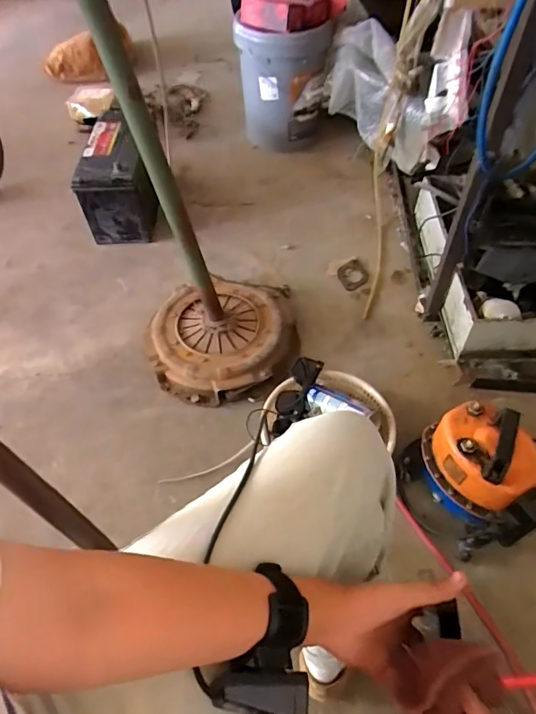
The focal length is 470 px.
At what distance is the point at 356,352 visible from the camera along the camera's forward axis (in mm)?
1100

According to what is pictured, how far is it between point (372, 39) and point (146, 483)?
141.8 cm

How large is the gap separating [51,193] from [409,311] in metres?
1.21

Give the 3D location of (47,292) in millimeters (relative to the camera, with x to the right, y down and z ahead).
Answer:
(-602, -178, 1287)

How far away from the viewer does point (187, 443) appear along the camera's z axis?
3.198 feet

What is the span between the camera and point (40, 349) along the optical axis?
115.0 centimetres

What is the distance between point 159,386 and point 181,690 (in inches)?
28.41

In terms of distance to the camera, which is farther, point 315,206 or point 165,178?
point 315,206

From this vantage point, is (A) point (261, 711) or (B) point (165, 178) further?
(B) point (165, 178)

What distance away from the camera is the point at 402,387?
1070mm

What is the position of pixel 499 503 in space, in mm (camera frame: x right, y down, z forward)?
(360, 229, 733)

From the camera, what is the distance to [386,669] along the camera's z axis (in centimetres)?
42.5

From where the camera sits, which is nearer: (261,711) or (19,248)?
(261,711)

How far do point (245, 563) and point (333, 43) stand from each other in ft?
5.24

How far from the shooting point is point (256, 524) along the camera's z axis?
1.356 feet

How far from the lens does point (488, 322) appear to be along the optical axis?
96.3 centimetres

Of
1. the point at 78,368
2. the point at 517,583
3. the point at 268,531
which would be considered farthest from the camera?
the point at 78,368

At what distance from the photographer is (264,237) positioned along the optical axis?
1.37 m

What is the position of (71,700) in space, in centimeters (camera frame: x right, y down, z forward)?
(-14.6, 25.5, 34.9)

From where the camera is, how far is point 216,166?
1.63 m

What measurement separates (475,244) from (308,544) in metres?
0.85

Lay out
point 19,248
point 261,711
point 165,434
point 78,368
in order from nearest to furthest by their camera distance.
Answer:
point 261,711 < point 165,434 < point 78,368 < point 19,248

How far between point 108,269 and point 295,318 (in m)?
0.57
